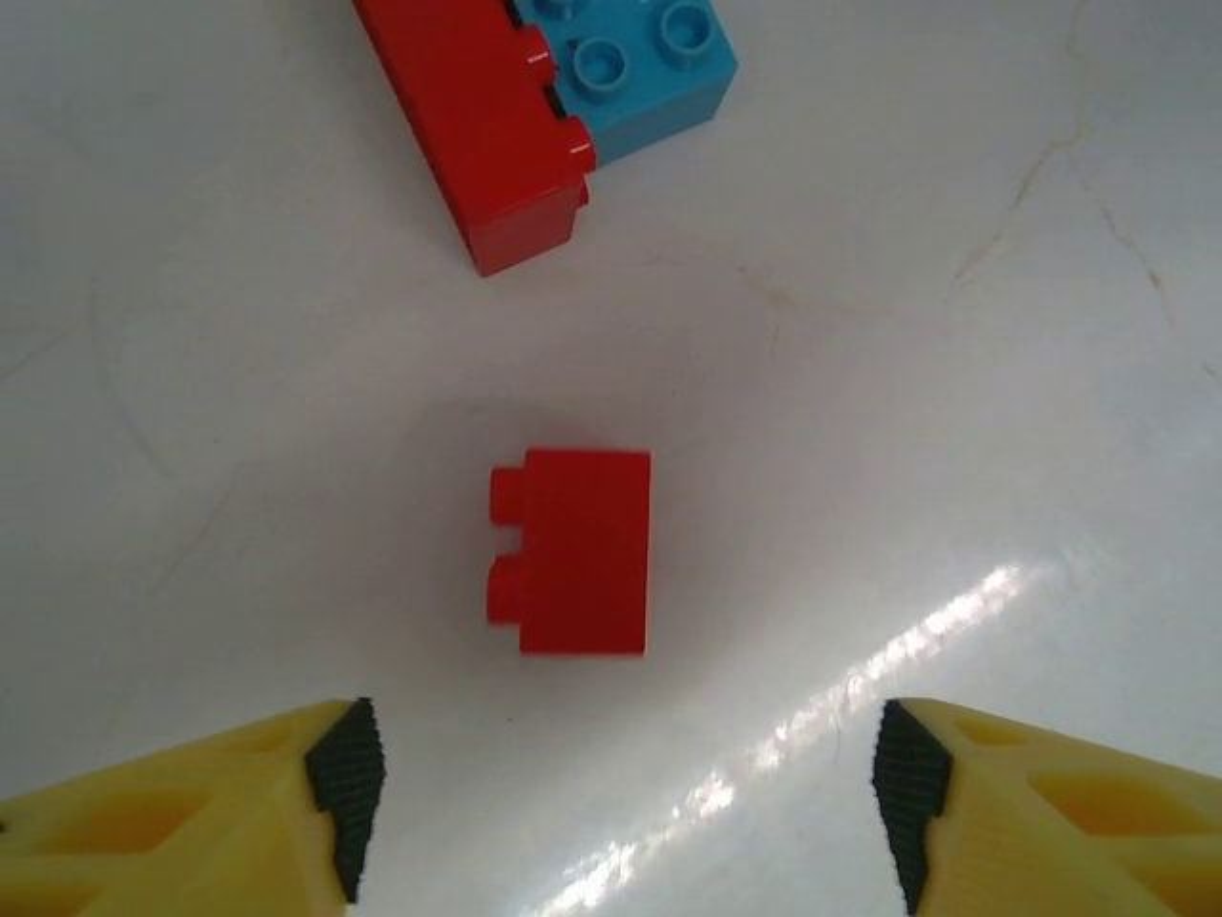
A graduated filter darkens the photo progressively toward its bottom edge. Which of the small red brick seen at <575, 551> or the light blue brick seen at <640, 58> gets darkened more? -> the small red brick
Rotating the picture 90 degrees counterclockwise, which would sit farther left, the longer red brick seen at <480, 144> or the small red brick seen at <575, 551>? -> the longer red brick
